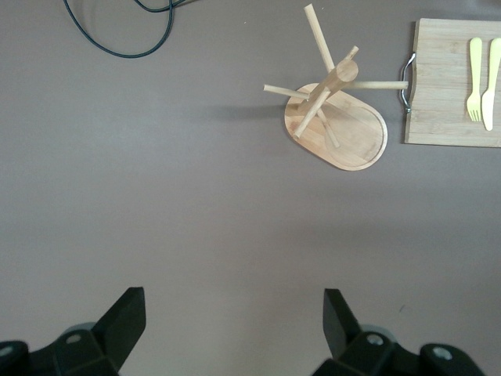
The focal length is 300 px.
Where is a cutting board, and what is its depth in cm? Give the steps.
Location: (439, 121)
Edges: (452, 145), (457, 20)
Size in pixels = sqrt((457 - 452)**2 + (145 - 20)**2) = 125 px
True size ~ 24.0 cm
Depth = focal length * true size / size in pixels = 300 * 24.0 / 125 = 57.6 cm
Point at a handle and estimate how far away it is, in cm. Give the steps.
Location: (475, 43)
Edges: (475, 37), (475, 92)
Size in pixels = 92 - 37 = 55 px
True size ~ 10.1 cm
Depth = focal length * true size / size in pixels = 300 * 10.1 / 55 = 55.1 cm
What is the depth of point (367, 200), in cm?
63.8
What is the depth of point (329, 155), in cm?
61.8
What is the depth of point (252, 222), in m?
0.642
